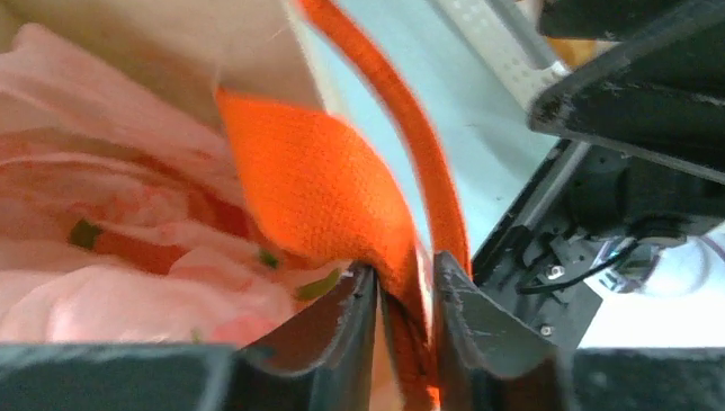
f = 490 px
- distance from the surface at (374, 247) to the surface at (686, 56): 4.2 inches
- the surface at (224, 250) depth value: 10.2 inches
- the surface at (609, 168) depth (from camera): 18.5 inches
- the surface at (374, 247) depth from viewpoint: 5.1 inches
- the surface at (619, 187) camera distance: 15.5 inches
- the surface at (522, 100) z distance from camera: 18.2 inches
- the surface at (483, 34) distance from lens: 17.2 inches
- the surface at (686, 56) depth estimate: 5.2 inches
